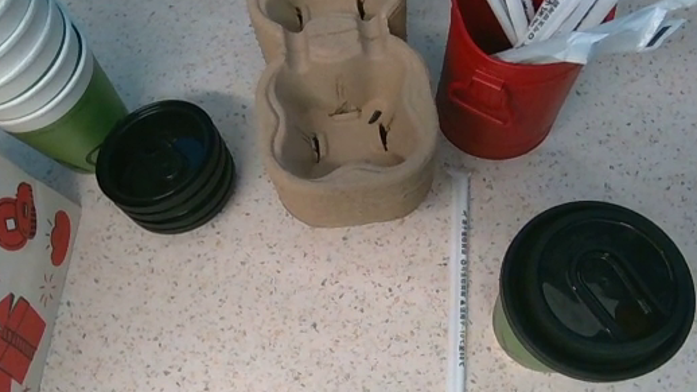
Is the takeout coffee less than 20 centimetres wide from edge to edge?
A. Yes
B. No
A
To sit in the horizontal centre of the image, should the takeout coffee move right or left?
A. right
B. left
B
